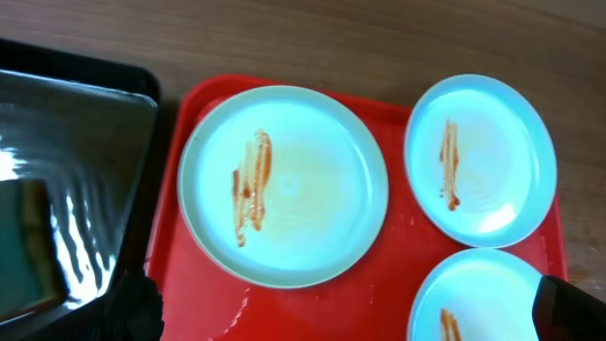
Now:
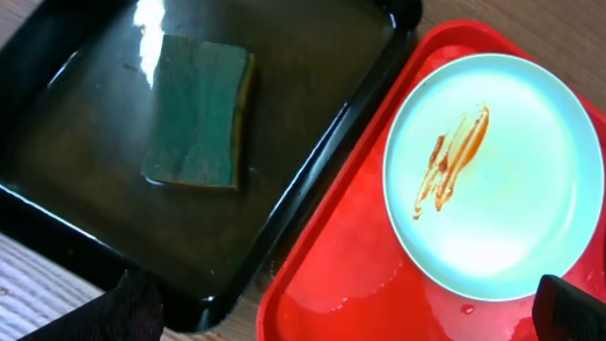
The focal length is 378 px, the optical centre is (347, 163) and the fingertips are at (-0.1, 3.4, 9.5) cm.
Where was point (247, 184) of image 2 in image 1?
[67, 289]
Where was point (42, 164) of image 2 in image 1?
out of view
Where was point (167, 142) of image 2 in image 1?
out of view
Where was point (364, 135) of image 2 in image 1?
[160, 199]
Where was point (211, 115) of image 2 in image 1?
out of view
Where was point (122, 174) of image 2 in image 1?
out of view
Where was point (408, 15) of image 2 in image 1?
[155, 93]
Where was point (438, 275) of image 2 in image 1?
[284, 281]
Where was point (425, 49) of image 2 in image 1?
[189, 110]
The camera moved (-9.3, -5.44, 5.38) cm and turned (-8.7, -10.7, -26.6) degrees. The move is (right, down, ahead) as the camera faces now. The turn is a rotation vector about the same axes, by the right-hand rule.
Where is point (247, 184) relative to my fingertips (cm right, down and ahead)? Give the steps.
In image 1: (67, 289)
Lens distortion: small
With the camera's turn undone = (67, 289) rotated by (8.7, 10.7, 26.6) degrees = (155, 114)
Shift in x = 155 - 247 = -92 px
Pixels from centre = 155 - 347 = -192 px
Depth = (focal length * move right - pixels from centre * move ahead) / shift = (378 * (-9.3) - (-192) * 5.38) / (-92) = (-3515.4 - (-1032.96)) / (-92) = -2482.44 / (-92) = 27.0 cm
Right of the camera = (x - centre x) * depth / focal length = (247 - 347) * 27.0 / 378 = -7.1 cm
Down from the camera = (y - centre y) * depth / focal length = (184 - 163) * 27.0 / 378 = 1.5 cm
Offset = (right, down, depth) - fingertips = (-7.1, 1.5, 27.0) - (-0.1, 3.4, 9.5) = (-7.0, -1.9, 17.5) cm
Between the fingers? no
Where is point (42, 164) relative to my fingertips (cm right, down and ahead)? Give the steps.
In image 1: out of view, so can't triangulate
Depth: about 24.0 cm
Right of the camera: about -19.7 cm
Down from the camera: about 0.0 cm
Offset = (right, down, depth) - fingertips = (-19.7, 0.0, 24.0) - (-0.1, 3.4, 9.5) = (-19.6, -3.4, 14.5) cm
Between the fingers? no
